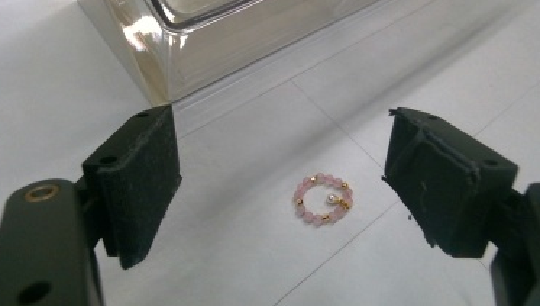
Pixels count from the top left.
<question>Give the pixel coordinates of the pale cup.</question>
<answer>The camera can't see the pale cup from here.</answer>
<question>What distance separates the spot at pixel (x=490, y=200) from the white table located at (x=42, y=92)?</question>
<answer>My estimate is 8.4 inches.</answer>
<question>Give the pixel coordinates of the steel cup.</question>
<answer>No steel cup in view, so I can't say.</answer>
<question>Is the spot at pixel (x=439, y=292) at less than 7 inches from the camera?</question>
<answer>yes</answer>
